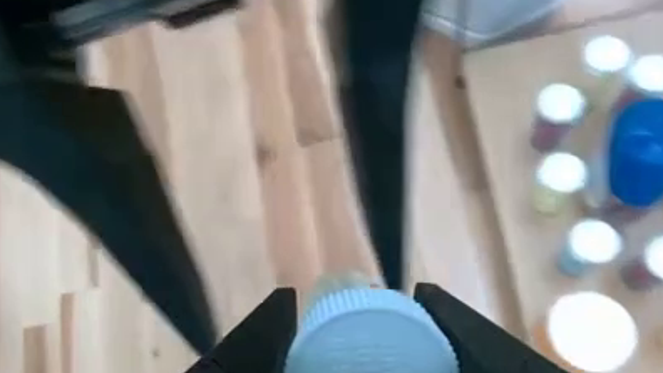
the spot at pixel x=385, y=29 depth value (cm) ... 11.2
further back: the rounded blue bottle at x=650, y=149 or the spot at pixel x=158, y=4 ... rounded blue bottle at x=650, y=149
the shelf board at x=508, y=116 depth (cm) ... 44.6
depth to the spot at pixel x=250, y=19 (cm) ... 58.6
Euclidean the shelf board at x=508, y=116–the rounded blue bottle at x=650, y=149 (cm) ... 13.2
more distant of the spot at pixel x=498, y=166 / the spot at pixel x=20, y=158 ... spot at pixel x=498, y=166
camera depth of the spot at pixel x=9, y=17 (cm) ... 10.8
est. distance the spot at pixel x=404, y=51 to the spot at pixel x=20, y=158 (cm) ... 8.2
